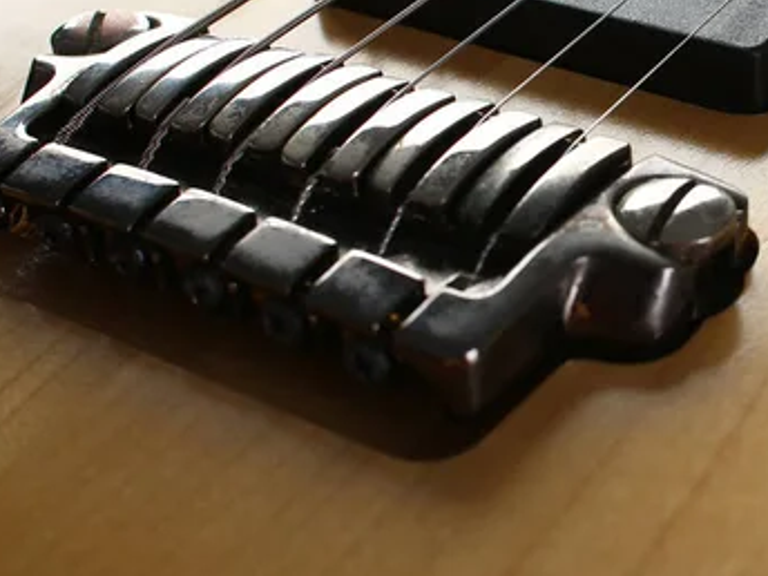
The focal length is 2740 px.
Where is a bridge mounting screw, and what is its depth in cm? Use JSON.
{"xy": [682, 217], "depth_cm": 31.5}
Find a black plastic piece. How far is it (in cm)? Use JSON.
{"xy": [657, 16], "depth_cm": 35.8}
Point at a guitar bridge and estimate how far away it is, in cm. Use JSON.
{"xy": [358, 210], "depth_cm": 32.4}
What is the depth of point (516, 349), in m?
0.306
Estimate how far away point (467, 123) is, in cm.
32.9
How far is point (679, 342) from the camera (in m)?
0.316
